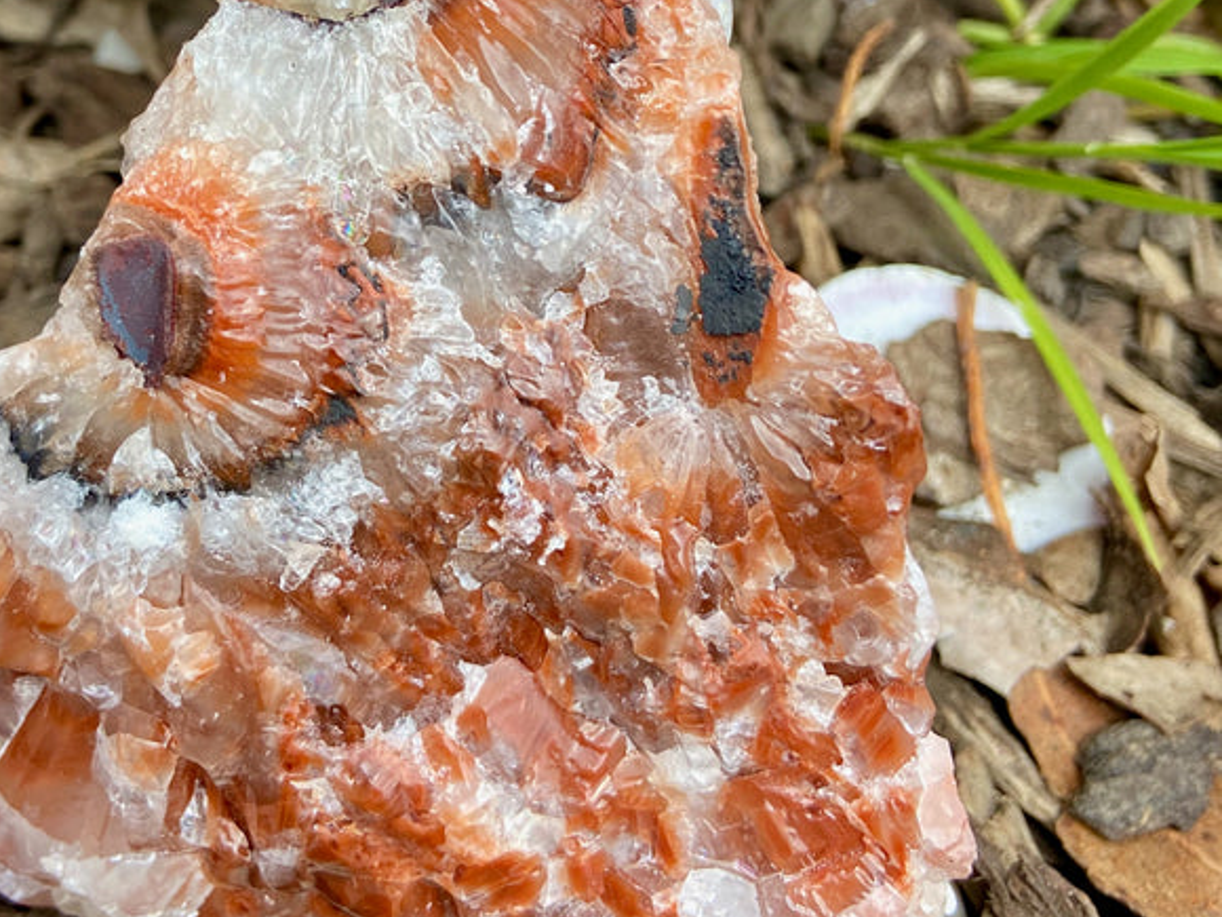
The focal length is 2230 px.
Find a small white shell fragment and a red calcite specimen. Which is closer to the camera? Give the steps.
Small white shell fragment: pixel (938, 300), depth ≈ 24.8 cm
Red calcite specimen: pixel (432, 447), depth ≈ 19.4 cm
Depths: 19.4 < 24.8
Closer: red calcite specimen
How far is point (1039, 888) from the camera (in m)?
0.221
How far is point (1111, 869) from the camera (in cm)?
22.3
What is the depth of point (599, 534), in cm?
19.4
